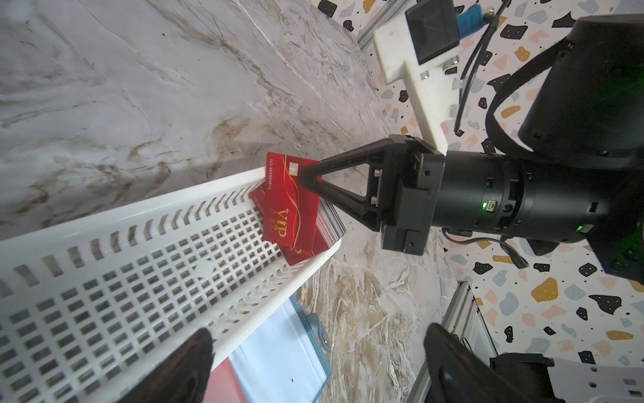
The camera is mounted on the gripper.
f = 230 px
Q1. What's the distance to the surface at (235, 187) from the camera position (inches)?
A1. ~7.7 in

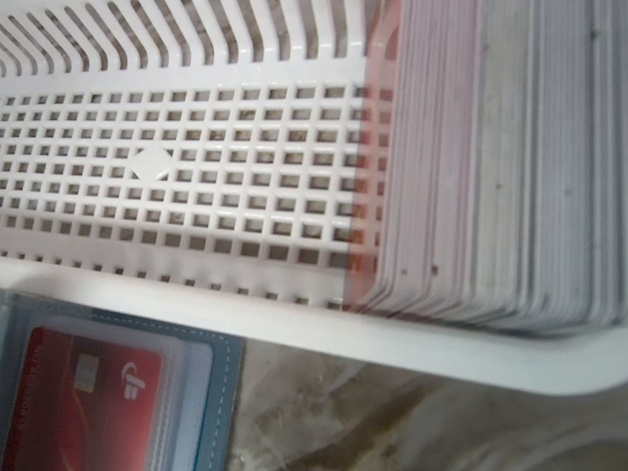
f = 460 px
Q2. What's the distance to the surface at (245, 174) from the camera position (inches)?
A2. ~6.1 in

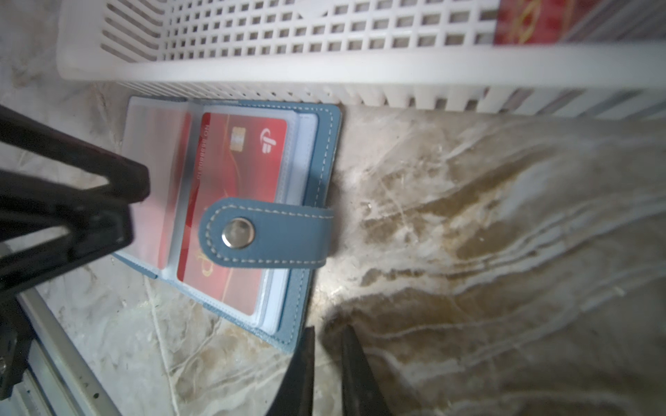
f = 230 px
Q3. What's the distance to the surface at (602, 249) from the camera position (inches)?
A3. ~2.7 in

